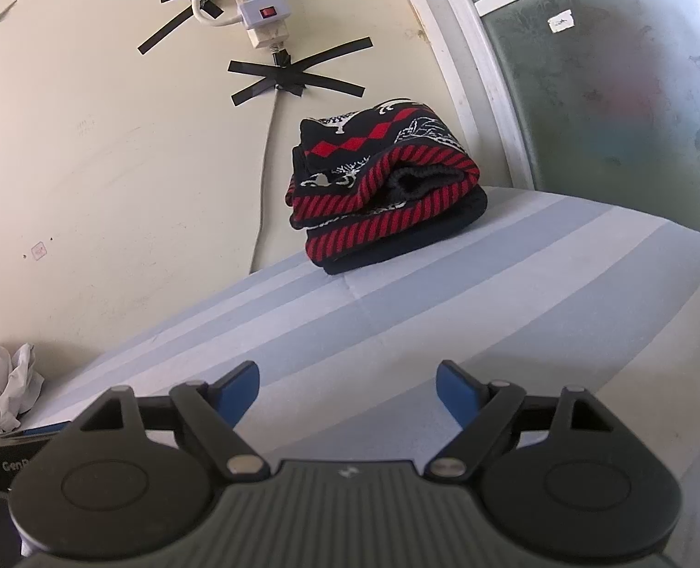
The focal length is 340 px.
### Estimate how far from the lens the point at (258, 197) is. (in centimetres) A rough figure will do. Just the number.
50

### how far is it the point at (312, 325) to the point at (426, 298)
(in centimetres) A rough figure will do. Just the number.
12

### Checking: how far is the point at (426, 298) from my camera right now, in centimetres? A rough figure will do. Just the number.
28

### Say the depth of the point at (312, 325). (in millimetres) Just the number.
328

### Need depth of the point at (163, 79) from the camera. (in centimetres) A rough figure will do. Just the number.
38

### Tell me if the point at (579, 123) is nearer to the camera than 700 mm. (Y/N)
Y.

